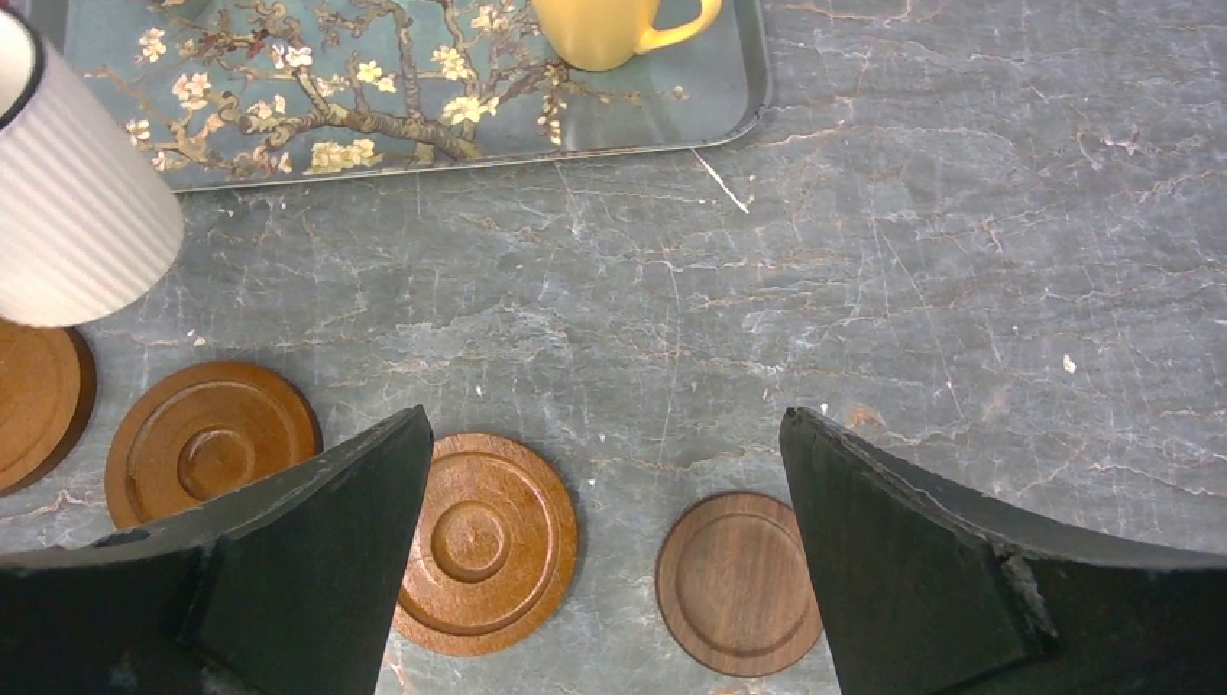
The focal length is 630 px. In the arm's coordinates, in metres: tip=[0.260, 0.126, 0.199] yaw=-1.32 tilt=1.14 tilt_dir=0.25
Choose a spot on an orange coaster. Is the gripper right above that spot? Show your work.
Orange coaster: pixel (497, 539)
Going straight down, the gripper lands at: (606, 471)
Gap right in the picture ≈ -0.056 m
Gap up in the picture ≈ -0.035 m
Picture right, in the arm's axes = (cos(yaw), sin(yaw)) = (cos(-1.32), sin(-1.32)) = (0.248, -0.969)
Picture up, in the arm's axes = (-sin(yaw), cos(yaw)) = (0.969, 0.248)
Move = gap right × picture right + gap up × picture up = -0.056 × (0.248, -0.969) + (-0.035) × (0.969, 0.248) = (-0.048, 0.046) m
Goal = tip + move = (0.260, 0.126) + (-0.048, 0.046) = (0.212, 0.172) m
Distance to move = √((-0.048)² + 0.046²) = 0.066 m
Lined up (within 0.02 m)? 0.066 ≥ 0.02, so no
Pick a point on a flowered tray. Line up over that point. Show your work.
Flowered tray: pixel (262, 90)
Going straight down, the gripper lands at: (606, 471)
Gap right in the picture ≈ -0.212 m
Gap up in the picture ≈ 0.228 m
Picture right, in the arm's axes = (cos(yaw), sin(yaw)) = (cos(-1.32), sin(-1.32)) = (0.248, -0.969)
Picture up, in the arm's axes = (-sin(yaw), cos(yaw)) = (0.969, 0.248)
Move = gap right × picture right + gap up × picture up = -0.212 × (0.248, -0.969) + 0.228 × (0.969, 0.248) = (0.168, 0.262) m
Goal = tip + move = (0.260, 0.126) + (0.168, 0.262) = (0.428, 0.388) m
Distance to move = √(0.168² + 0.262²) = 0.311 m
Already lined up (within 0.02 m)? 0.311 ≥ 0.02, so no
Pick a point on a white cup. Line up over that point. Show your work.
White cup: pixel (91, 217)
Going straight down, the gripper lands at: (606, 471)
Gap right in the picture ≈ -0.195 m
Gap up in the picture ≈ 0.085 m
Picture right, in the arm's axes = (cos(yaw), sin(yaw)) = (cos(-1.32), sin(-1.32)) = (0.248, -0.969)
Picture up, in the arm's axes = (-sin(yaw), cos(yaw)) = (0.969, 0.248)
Move = gap right × picture right + gap up × picture up = -0.195 × (0.248, -0.969) + 0.085 × (0.969, 0.248) = (0.034, 0.210) m
Goal = tip + move = (0.260, 0.126) + (0.034, 0.210) = (0.294, 0.336) m
Distance to move = √(0.034² + 0.210²) = 0.213 m
Already lined up (within 0.02 m)? 0.213 ≥ 0.02, so no
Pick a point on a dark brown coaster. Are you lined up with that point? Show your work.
Dark brown coaster: pixel (219, 427)
Going straight down, the gripper lands at: (606, 471)
Gap right in the picture ≈ -0.207 m
Gap up in the picture ≈ 0.021 m
Picture right, in the arm's axes = (cos(yaw), sin(yaw)) = (cos(-1.32), sin(-1.32)) = (0.248, -0.969)
Picture up, in the arm's axes = (-sin(yaw), cos(yaw)) = (0.969, 0.248)
Move = gap right × picture right + gap up × picture up = -0.207 × (0.248, -0.969) + 0.021 × (0.969, 0.248) = (-0.031, 0.206) m
Goal = tip + move = (0.260, 0.126) + (-0.031, 0.206) = (0.229, 0.332) m
Distance to move = √((-0.031)² + 0.206²) = 0.208 m
Lined up (within 0.02 m)? 0.208 ≥ 0.02, so no
